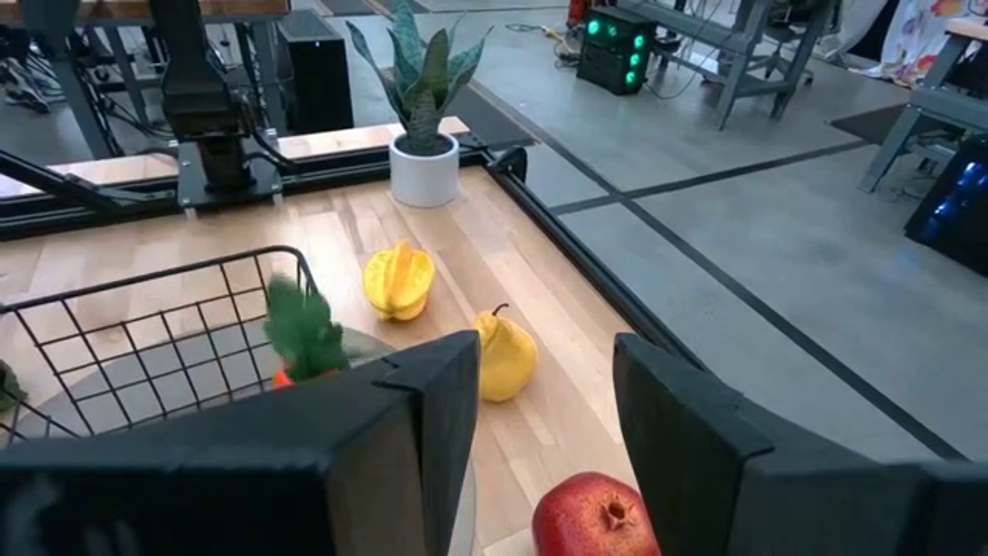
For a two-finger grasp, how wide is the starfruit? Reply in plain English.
roughly 0.077 metres
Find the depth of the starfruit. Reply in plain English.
I'd estimate 0.497 metres.
